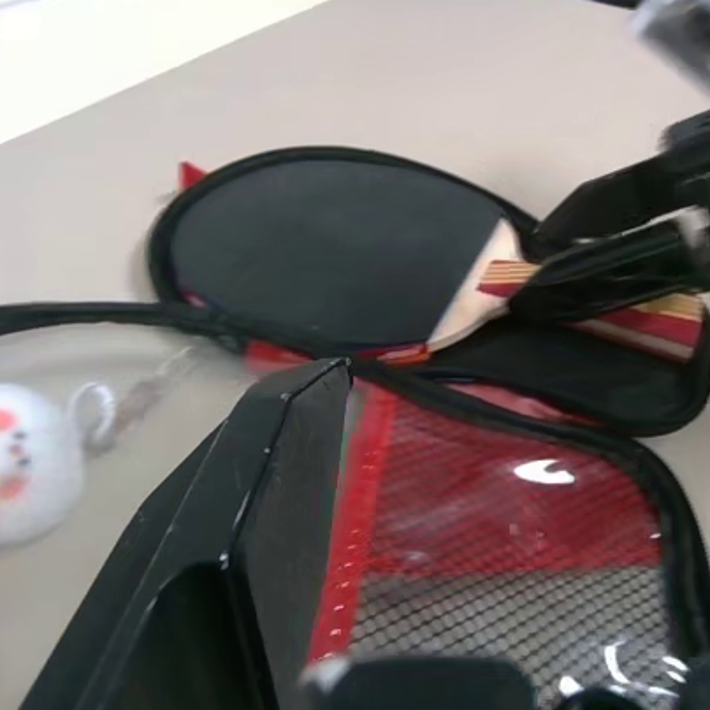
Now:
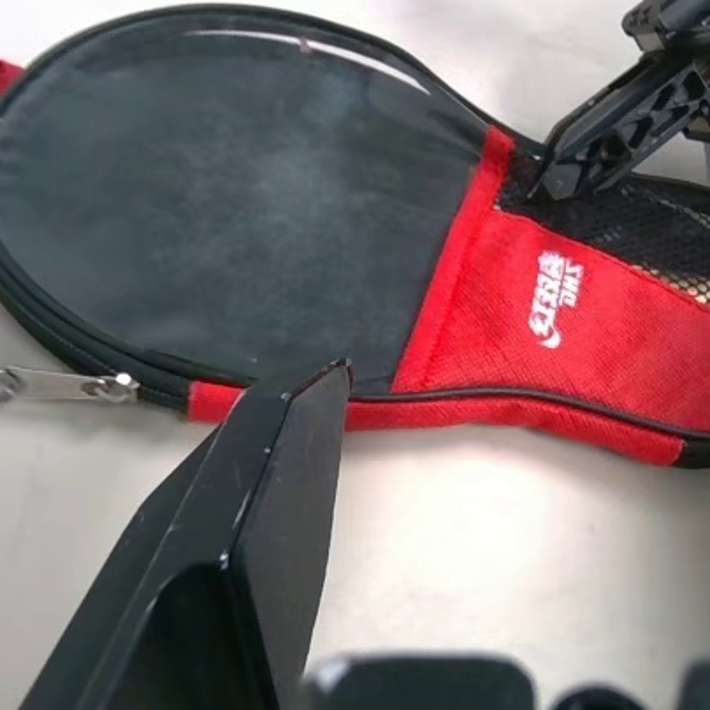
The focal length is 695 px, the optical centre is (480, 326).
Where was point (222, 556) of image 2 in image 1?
on the gripper
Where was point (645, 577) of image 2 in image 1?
out of view
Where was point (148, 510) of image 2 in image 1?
on the gripper
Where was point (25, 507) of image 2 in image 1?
out of view
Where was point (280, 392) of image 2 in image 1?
on the gripper
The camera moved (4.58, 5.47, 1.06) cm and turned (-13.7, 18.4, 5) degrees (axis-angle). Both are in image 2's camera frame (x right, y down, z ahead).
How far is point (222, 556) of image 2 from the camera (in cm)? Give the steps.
Same point in image 1: it moves with the camera, so can't triangulate
Depth by eye ≈ 5.9 cm
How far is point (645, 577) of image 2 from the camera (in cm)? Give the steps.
Same point in image 1: out of view, so can't triangulate
Depth by eye ≈ 20.7 cm
